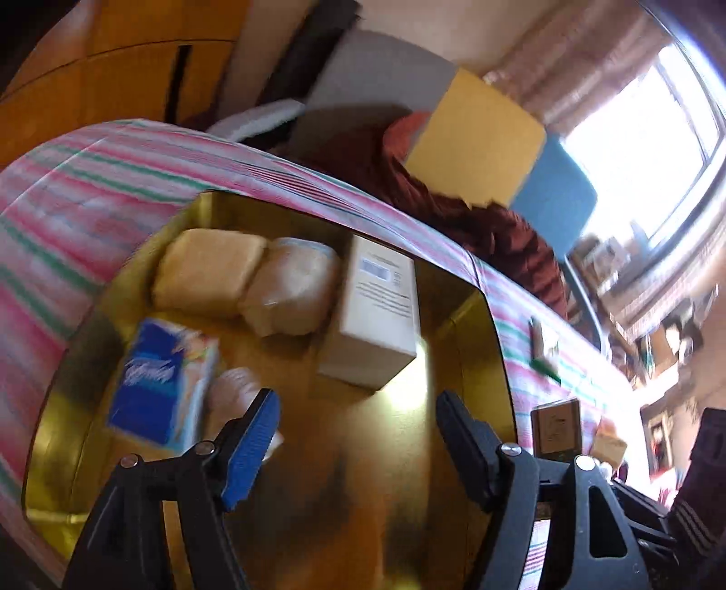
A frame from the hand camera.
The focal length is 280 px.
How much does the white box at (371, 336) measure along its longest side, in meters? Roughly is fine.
0.11 m.
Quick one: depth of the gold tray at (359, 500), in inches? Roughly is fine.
6 in.
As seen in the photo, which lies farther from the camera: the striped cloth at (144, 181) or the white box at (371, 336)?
The striped cloth.
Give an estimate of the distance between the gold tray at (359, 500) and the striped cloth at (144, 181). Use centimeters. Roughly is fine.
39 cm.
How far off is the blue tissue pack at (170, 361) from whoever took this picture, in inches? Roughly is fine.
5 in.
